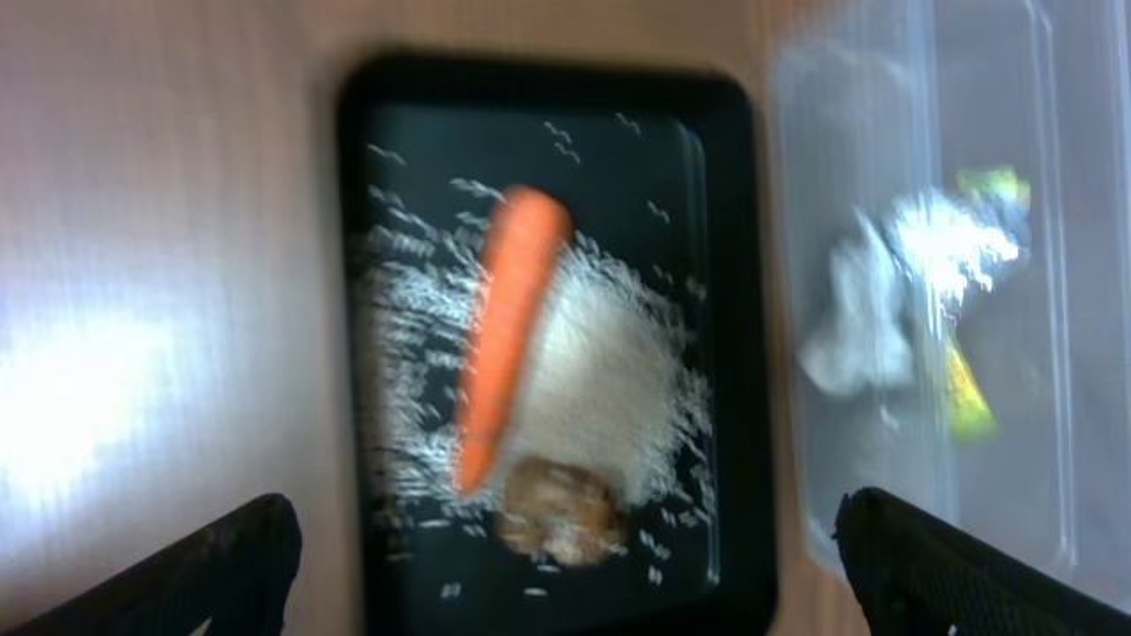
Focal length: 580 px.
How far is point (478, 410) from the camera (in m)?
0.24
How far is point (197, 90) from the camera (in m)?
0.22
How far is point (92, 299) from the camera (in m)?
0.21
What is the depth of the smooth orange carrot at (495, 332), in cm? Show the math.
Physical span ≈ 10.8 cm
Edges: (461, 435), (542, 192)
Apparent span = √((542 - 461)² + (435 - 192)²) = 256 px
Depth = focal length × physical span / apparent span = 580 × 10.8 / 256 = 24.5 cm
